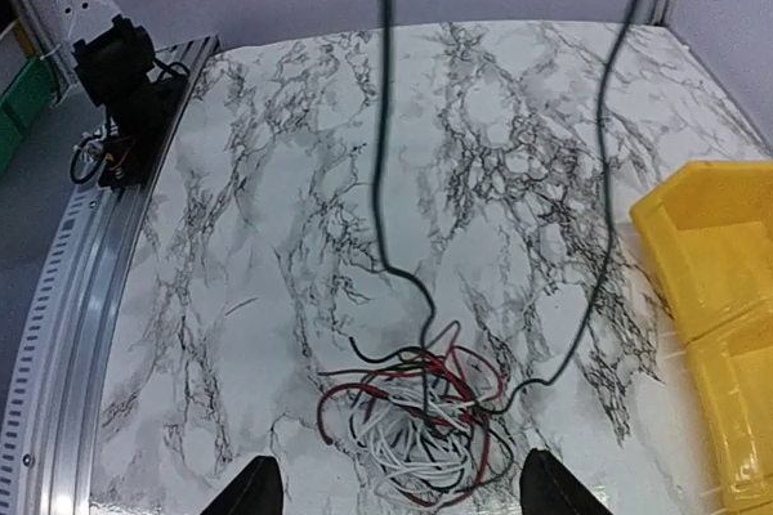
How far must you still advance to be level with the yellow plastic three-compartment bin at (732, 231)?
245 mm
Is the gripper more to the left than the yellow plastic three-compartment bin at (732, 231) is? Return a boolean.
true
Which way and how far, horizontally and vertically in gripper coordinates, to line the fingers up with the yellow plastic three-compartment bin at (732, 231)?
right 310 mm / down 39 mm
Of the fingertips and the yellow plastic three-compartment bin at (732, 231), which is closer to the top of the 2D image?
the yellow plastic three-compartment bin at (732, 231)
